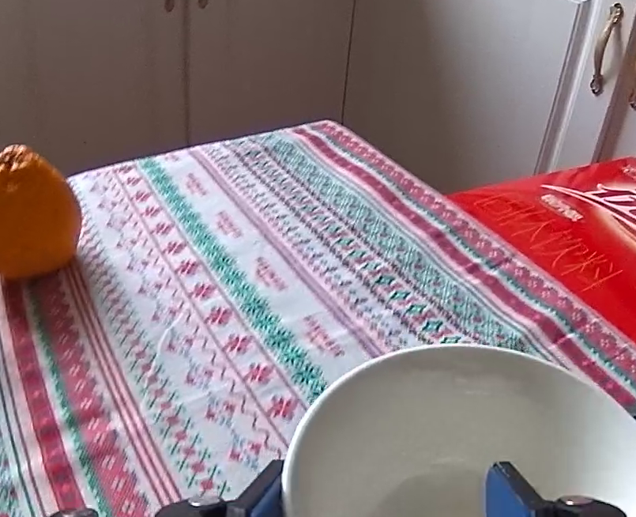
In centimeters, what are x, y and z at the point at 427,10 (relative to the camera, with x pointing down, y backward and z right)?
(-47.0, -102.6, 19.1)

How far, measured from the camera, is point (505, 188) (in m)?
0.556

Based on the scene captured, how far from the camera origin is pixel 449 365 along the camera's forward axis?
183mm

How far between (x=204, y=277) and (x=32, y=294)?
4.92 inches

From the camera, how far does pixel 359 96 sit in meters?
1.289

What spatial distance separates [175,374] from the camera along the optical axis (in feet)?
1.087

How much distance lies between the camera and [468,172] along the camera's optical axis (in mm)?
1065

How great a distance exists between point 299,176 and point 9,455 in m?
0.343

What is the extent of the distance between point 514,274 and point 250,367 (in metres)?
0.213

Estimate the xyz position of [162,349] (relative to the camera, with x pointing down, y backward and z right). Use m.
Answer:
(0.053, -0.346, -0.095)

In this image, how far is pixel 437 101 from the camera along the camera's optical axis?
108.3 centimetres

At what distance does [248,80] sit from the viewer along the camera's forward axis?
1166mm

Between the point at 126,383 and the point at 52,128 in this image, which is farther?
the point at 52,128

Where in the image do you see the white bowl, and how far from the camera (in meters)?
(465, 436), 0.182 meters

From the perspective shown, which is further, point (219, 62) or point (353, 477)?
point (219, 62)

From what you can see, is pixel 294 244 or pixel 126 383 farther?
pixel 294 244

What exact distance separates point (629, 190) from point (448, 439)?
0.518 meters

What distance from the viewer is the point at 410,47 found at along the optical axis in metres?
1.100
